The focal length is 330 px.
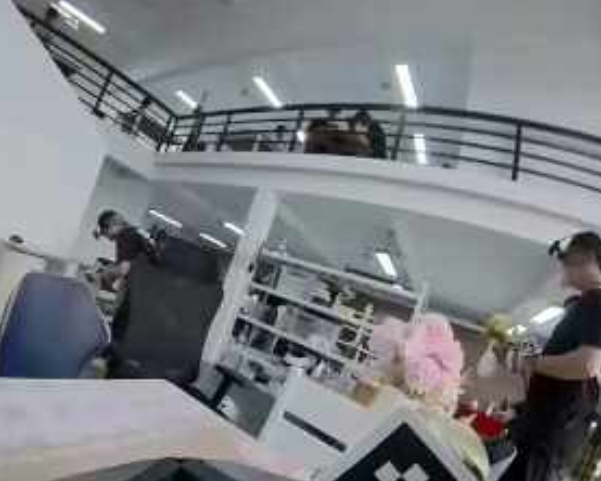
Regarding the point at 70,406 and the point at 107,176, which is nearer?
the point at 70,406

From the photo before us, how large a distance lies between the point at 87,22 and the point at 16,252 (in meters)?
6.139

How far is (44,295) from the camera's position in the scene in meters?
0.811

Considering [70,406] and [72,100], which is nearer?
[70,406]

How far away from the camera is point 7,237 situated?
2.024 metres

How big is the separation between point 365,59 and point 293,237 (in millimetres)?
3191

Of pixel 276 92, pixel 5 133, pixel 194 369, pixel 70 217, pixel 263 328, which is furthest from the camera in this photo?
pixel 276 92

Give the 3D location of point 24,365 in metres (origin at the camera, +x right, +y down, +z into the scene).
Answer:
(-0.822, 0.371, 0.707)

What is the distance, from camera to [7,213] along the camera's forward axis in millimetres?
2015

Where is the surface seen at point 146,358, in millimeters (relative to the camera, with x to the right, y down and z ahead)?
(-634, 503, 1223)

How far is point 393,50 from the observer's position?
5.088m

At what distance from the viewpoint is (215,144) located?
5182mm

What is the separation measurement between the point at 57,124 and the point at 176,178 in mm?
2437

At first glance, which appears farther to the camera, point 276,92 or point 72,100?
point 276,92

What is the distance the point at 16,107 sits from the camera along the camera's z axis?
200.3cm

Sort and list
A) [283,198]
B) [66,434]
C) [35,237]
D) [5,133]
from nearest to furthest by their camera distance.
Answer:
[66,434] → [5,133] → [35,237] → [283,198]

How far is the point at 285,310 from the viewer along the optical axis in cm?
391.3

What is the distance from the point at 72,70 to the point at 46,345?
4.821 metres

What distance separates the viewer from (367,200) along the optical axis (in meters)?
3.657

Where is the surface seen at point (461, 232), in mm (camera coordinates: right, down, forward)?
(1696, -112, 3640)

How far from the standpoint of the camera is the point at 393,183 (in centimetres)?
358.4

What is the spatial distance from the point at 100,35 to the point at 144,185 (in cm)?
377.0

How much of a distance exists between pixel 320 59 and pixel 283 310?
169.38 inches
